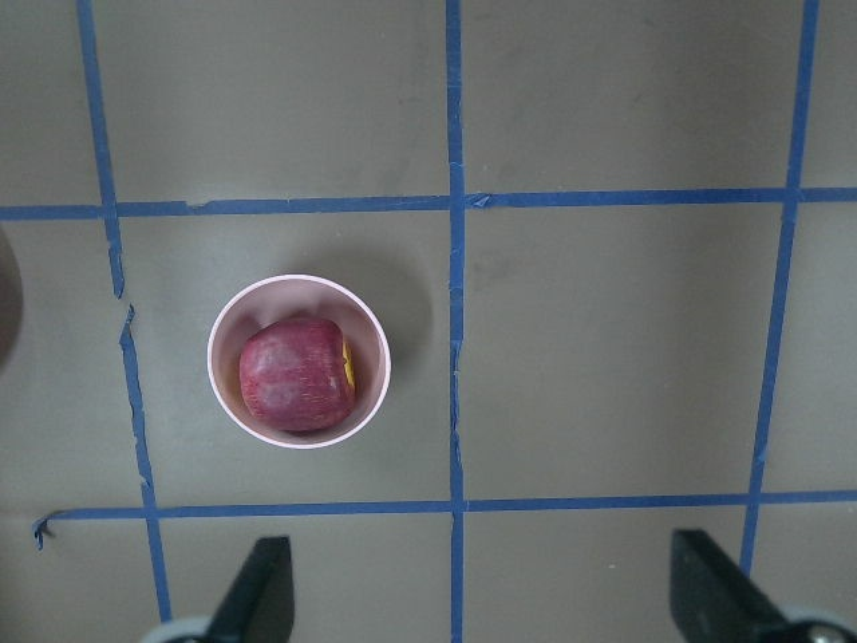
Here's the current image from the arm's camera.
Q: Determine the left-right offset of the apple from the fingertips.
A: Estimate: 98 mm to the left.
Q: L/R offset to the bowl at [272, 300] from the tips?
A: Roughly 125 mm to the left for the bowl at [272, 300].
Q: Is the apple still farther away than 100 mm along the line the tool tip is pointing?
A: yes
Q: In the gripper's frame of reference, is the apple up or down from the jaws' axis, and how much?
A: Jog 2 mm up.
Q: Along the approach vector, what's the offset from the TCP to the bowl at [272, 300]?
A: About 278 mm along the axis.
